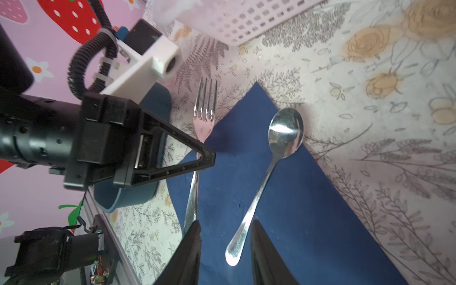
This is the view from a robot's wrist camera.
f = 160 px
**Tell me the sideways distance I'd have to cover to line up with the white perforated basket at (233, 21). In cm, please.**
1.2cm to the right

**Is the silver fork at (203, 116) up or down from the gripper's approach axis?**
up

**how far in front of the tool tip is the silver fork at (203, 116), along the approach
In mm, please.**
117mm

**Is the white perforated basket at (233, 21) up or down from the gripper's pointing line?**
up

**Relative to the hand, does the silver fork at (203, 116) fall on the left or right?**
left

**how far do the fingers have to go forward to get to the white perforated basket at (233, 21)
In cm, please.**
15.8cm

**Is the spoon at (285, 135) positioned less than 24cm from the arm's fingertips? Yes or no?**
yes

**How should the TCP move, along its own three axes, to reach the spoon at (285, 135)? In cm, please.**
5.9cm to the right, then 2.1cm up, then 7.6cm forward

